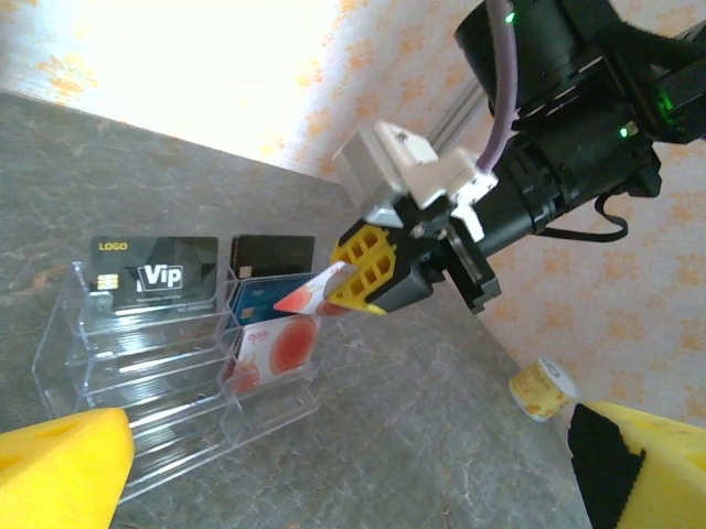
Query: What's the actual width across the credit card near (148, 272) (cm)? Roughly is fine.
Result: 4cm
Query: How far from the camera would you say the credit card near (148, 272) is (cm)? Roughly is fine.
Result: 26cm
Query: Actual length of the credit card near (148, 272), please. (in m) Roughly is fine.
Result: 0.08m
